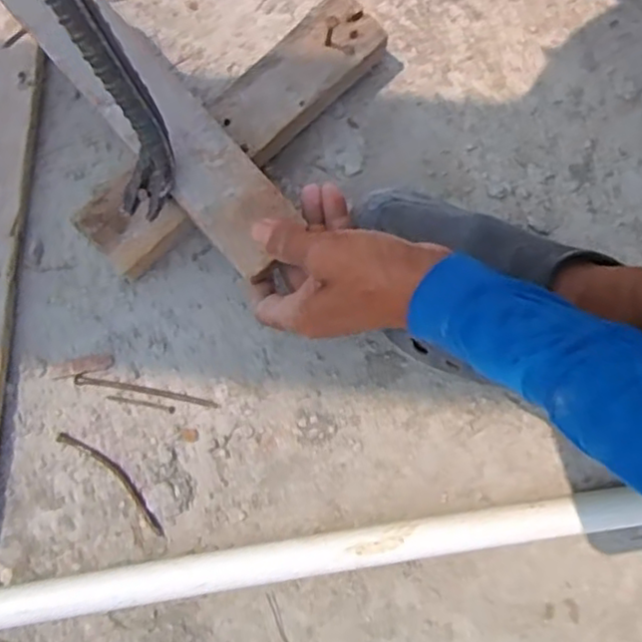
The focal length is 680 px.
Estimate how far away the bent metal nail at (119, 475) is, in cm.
46.5
